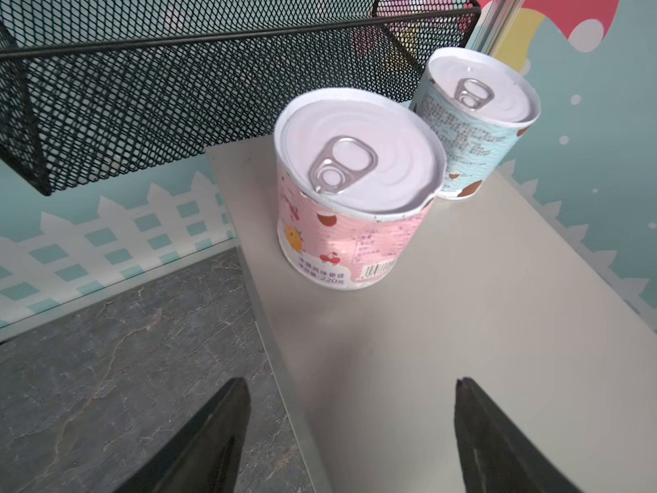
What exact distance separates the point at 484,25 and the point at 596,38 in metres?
0.183

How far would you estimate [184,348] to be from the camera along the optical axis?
1.495ft

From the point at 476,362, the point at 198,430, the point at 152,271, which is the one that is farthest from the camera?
the point at 152,271

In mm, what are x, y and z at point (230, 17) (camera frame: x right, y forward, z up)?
(-105, 302, 233)

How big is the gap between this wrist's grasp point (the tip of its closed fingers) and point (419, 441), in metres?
0.050

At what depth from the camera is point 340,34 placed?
18.8 centimetres

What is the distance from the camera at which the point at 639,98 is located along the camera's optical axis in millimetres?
373

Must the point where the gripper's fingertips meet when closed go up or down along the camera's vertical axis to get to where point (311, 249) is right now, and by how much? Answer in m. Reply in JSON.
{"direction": "up", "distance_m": 0.047}

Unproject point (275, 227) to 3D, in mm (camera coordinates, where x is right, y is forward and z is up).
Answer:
(-30, 165, 11)

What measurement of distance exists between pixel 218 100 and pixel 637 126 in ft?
1.947

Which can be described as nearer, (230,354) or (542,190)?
(230,354)

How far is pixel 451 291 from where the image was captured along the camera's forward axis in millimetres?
157

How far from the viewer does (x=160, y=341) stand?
45.8 centimetres

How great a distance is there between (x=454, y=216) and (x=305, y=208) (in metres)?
0.126

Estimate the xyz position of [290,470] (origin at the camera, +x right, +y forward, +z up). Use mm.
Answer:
(-50, 391, -286)

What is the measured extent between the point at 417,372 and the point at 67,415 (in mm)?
496

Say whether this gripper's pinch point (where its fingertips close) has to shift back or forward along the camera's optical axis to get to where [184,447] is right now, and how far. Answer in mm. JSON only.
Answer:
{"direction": "back", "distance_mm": 27}

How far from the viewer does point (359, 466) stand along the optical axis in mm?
112

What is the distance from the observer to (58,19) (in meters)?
0.247

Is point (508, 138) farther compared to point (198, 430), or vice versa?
point (508, 138)

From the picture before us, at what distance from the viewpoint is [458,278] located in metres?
0.162

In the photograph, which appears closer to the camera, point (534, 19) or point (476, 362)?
point (476, 362)

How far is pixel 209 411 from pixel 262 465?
394mm

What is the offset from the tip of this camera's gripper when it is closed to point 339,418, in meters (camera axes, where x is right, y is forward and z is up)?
(-0.001, 0.024, -0.020)

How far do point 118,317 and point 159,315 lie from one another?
0.058 m

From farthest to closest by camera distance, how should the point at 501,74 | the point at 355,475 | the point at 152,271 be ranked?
the point at 152,271 > the point at 501,74 > the point at 355,475

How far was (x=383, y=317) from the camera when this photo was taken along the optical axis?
0.473 feet
